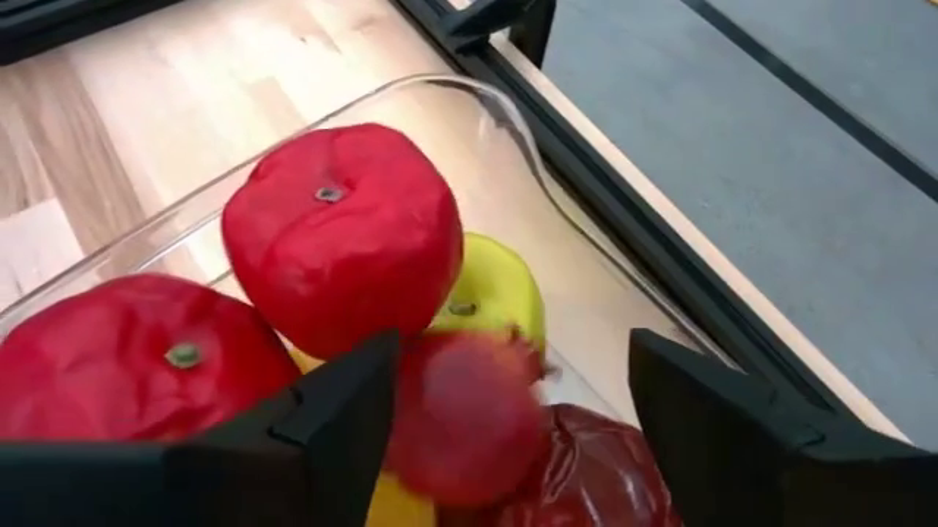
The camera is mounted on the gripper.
Query: Fingertips: closer than 49 millimeters to the red fruit at x=468, y=415? Return a boolean.
Result: True
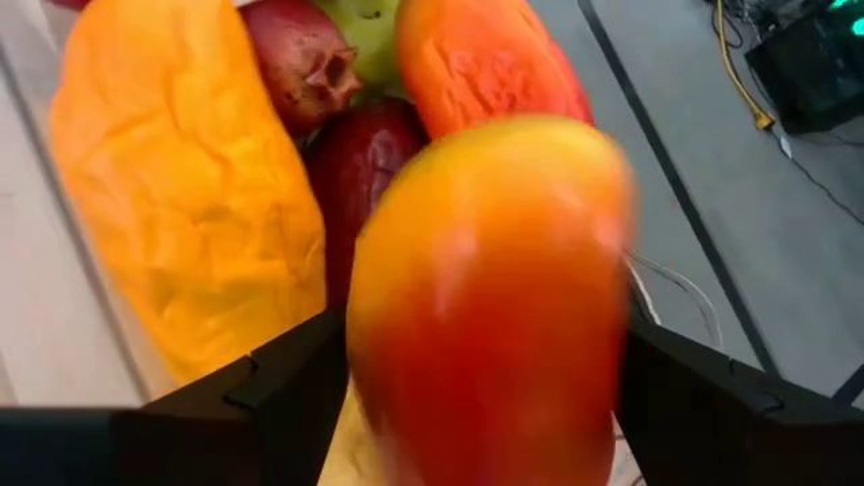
Query: Fingertips: closer than 10 millimeters to the orange-red mango at x=493, y=304? Return a boolean.
Result: False
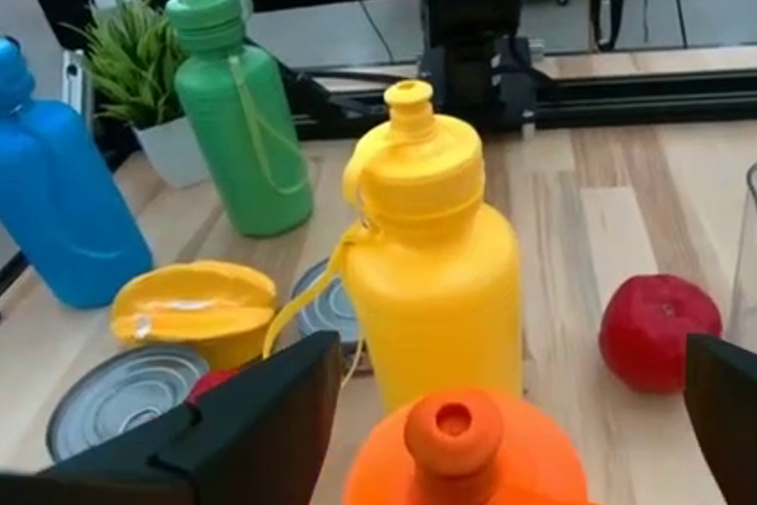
Query: Fingertips: closer than 50 millimeters to the orange bottle? Return a boolean.
Result: True
